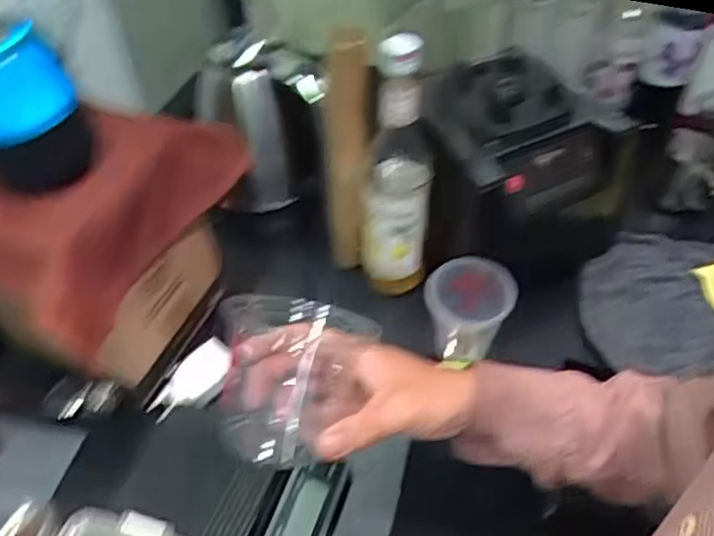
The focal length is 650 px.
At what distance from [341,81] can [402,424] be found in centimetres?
29.4

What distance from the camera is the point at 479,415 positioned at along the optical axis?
0.45 meters

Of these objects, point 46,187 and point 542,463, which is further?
point 46,187

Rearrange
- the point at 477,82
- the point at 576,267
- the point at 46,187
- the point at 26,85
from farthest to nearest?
1. the point at 576,267
2. the point at 477,82
3. the point at 46,187
4. the point at 26,85

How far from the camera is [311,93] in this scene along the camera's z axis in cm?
69.3

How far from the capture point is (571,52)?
970 mm

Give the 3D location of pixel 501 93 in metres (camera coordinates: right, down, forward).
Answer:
(0.159, -0.192, 0.709)

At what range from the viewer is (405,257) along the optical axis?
29.39 inches

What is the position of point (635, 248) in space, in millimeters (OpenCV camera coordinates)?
(369, -25, 845)

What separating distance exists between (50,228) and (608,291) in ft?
2.01

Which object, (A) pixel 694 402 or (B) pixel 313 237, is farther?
(B) pixel 313 237

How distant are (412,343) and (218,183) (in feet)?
1.02

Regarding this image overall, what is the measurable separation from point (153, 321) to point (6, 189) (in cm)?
21.3

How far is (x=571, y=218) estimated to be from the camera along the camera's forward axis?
0.77m

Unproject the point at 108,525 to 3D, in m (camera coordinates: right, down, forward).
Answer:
(-0.173, 0.179, 0.462)

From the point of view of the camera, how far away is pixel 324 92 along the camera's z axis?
704 mm

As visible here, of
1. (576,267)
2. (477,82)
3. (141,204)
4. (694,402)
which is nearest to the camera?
(694,402)

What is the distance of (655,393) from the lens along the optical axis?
45.1 centimetres

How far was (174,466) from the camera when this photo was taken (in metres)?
0.68

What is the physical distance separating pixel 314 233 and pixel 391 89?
0.941 feet

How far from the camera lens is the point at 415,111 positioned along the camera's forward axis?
0.66 meters

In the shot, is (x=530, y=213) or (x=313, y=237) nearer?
(x=530, y=213)

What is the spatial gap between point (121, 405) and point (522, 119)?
510mm
